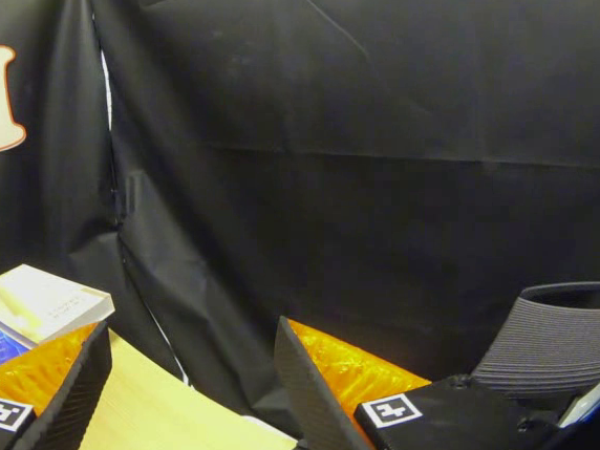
Input: From where this photo was taken, how far away is the spot at (400, 140)? (Unit: cm) Reply in plain English.
Output: The spot at (400, 140) sits 48.0cm from the camera.
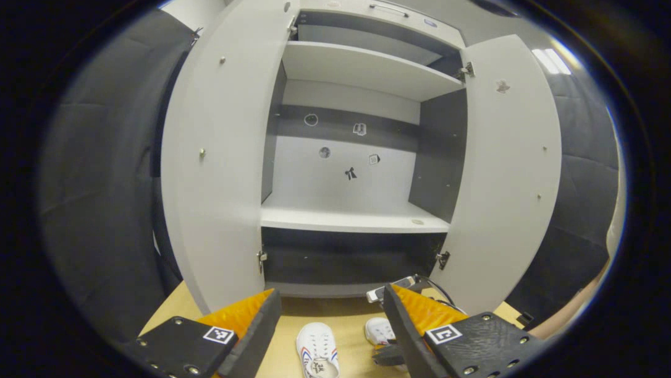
Input: From where this photo was taken, how far away is the spot at (360, 317)? (Unit: cm) Reply in plain English.
Output: The spot at (360, 317) sits 48.0cm from the camera.
